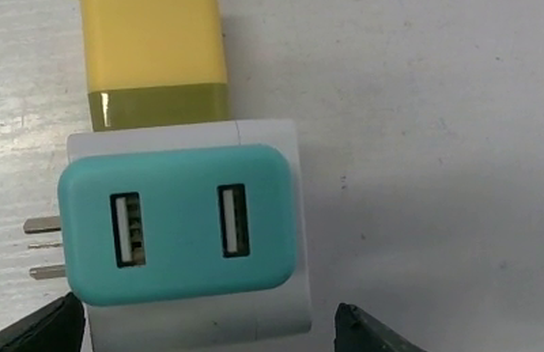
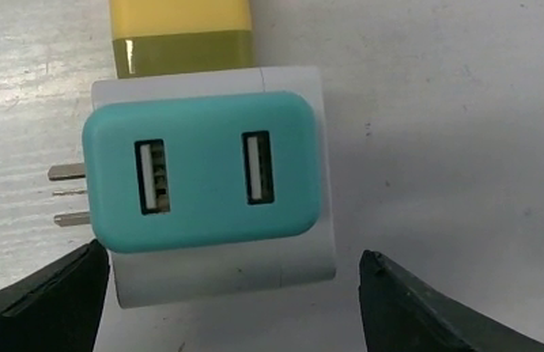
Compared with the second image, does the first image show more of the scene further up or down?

Up.

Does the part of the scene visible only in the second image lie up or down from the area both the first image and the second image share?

Down.

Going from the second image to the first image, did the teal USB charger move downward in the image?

Yes.

